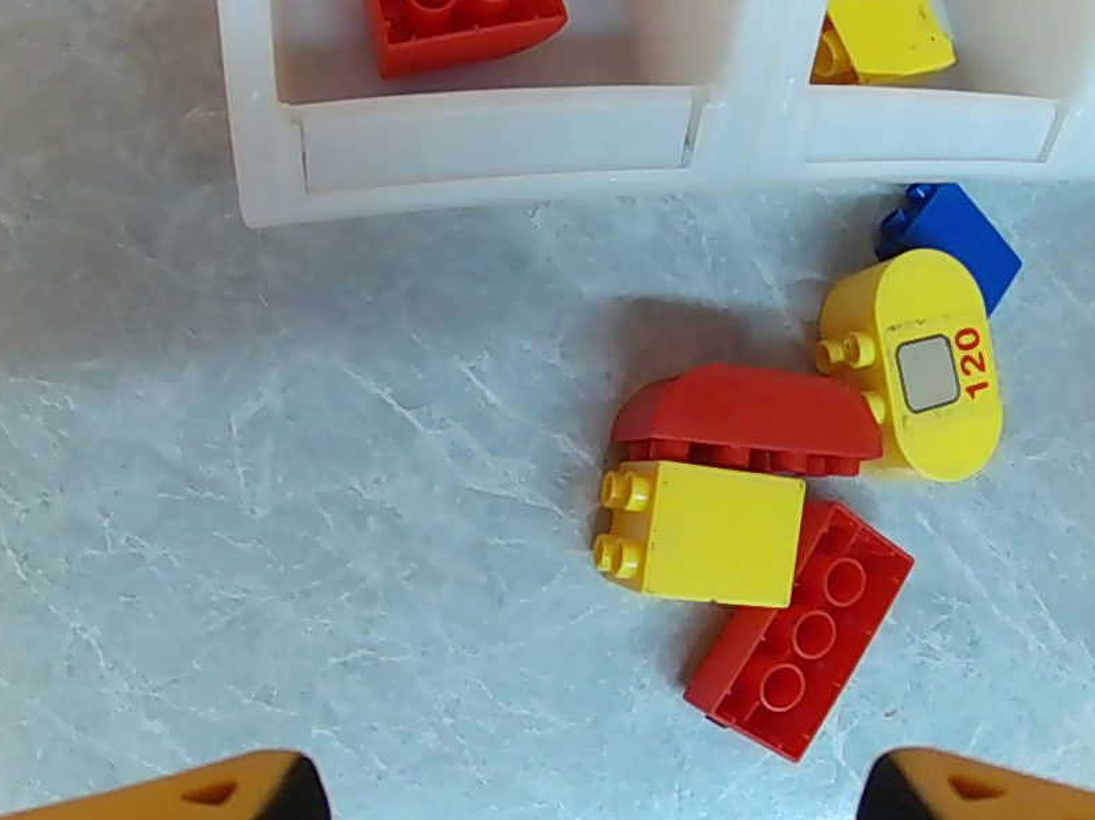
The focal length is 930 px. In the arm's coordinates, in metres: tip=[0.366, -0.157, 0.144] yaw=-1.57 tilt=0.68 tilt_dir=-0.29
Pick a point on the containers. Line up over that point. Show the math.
Containers: at (508, 141)
Where the gripper would land: (400, 603)
Offset right in the image ≈ 0.018 m
Offset up in the image ≈ 0.105 m
Image right, in the arm's axes = (cos(yaw), sin(yaw)) = (cos(-1.57), sin(-1.57)) = (0.001, -1.000)
Image up, in the arm's axes = (-sin(yaw), cos(yaw)) = (1.000, 0.001)
Move = offset right × image right + offset up × image up = 0.018 × (0.001, -1.000) + 0.105 × (1.000, 0.001) = (0.105, -0.018) m
New position = tip + move = (0.366, -0.157) + (0.105, -0.018) = (0.471, -0.175) m
Distance to move = √(0.105² + (-0.018)²) = 0.107 m
Already lined up (within 0.02 m)? 0.107 ≥ 0.02, so no
